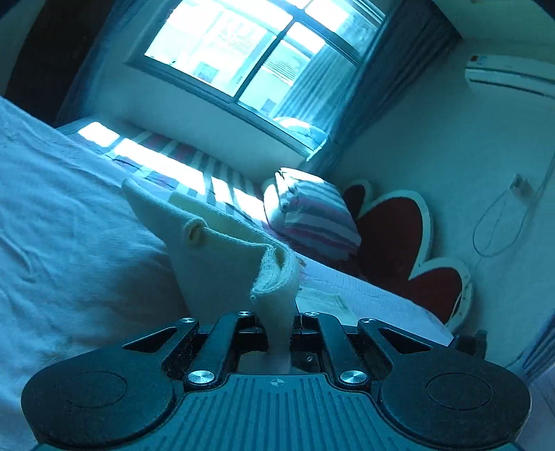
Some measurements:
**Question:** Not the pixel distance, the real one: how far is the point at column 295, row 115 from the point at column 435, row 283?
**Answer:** 1.54 meters.

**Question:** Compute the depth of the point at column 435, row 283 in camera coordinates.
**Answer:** 1.08 meters.

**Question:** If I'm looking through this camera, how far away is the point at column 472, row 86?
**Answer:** 1.17 meters.

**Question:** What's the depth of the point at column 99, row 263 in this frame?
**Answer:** 0.21 meters.

